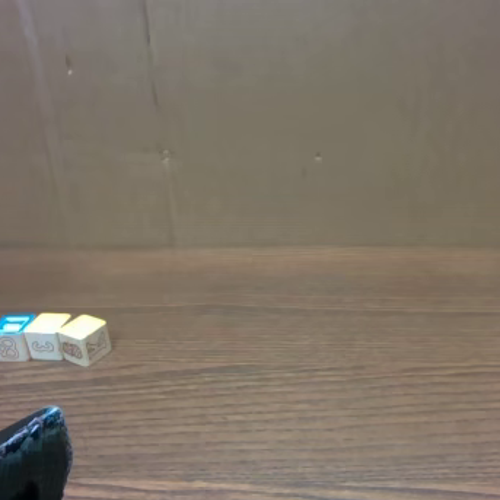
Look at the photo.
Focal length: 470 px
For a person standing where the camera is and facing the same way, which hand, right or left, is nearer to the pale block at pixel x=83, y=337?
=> left
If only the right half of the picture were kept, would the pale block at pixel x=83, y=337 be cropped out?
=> yes
